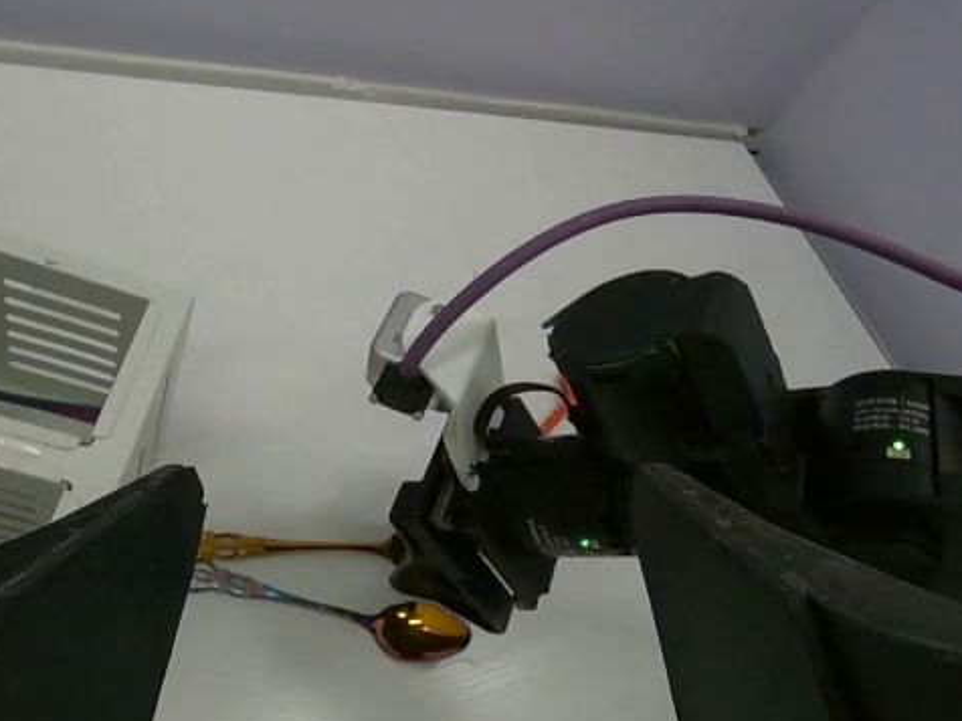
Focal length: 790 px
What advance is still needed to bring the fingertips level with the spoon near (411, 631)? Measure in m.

0.085 m.

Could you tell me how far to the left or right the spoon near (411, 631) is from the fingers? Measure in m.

Left: 0.013 m.

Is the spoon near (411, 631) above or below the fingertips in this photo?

Below.

